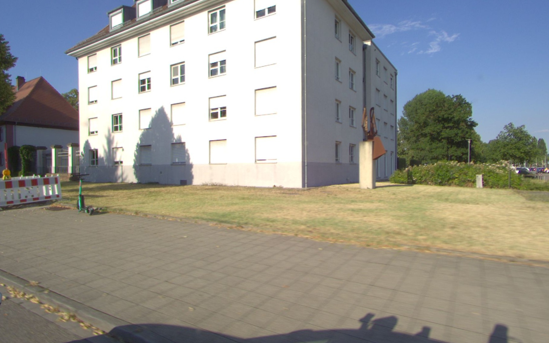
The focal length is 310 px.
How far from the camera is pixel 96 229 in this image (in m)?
7.82

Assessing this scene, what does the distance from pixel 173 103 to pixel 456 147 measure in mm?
61974

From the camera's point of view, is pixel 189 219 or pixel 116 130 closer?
pixel 189 219

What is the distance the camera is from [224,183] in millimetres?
19880

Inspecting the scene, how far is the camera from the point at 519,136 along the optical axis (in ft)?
103

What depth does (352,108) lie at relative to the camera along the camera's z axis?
23909 millimetres

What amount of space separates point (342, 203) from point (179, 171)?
14358 mm

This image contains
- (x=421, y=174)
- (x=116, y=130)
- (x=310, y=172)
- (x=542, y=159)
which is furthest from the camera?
(x=542, y=159)

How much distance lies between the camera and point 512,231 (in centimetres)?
646

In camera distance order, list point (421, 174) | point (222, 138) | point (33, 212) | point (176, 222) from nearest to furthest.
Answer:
point (176, 222) → point (33, 212) → point (222, 138) → point (421, 174)

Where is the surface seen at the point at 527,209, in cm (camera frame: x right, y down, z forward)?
(827, 120, 1014)

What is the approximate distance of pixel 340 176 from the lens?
21391 millimetres

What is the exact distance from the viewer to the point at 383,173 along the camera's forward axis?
103ft

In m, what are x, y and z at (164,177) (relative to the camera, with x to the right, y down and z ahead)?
(-8.06, 0.43, 23.19)

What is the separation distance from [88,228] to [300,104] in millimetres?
11880

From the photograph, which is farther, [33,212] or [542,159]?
[542,159]

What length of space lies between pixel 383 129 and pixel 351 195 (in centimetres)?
1983

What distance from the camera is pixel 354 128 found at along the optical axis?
78.3ft

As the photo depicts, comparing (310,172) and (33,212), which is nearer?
(33,212)

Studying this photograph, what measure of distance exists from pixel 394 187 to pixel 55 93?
4849 cm

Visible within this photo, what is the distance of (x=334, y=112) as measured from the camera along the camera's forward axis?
20526 millimetres

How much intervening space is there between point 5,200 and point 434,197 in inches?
665

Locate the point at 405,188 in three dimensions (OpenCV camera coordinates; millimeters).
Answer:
(7843, 962, 18719)
